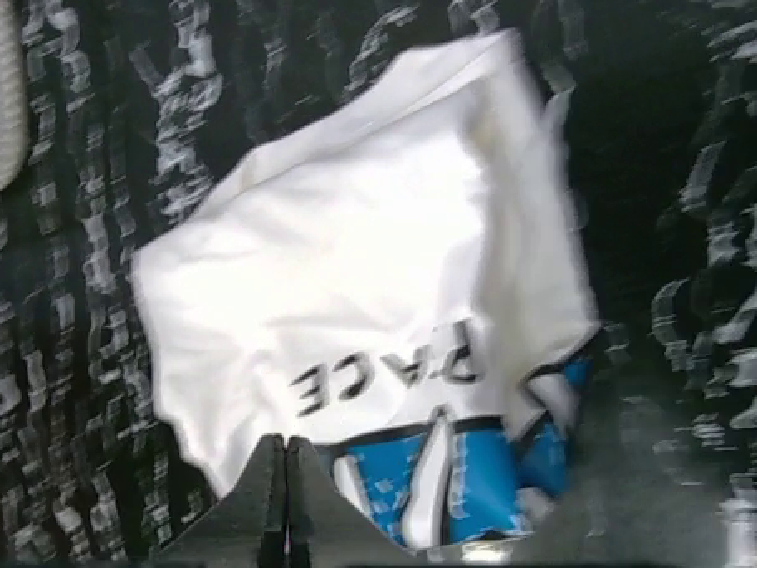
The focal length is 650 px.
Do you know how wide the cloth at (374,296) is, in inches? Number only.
9.7

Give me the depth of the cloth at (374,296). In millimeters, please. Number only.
334

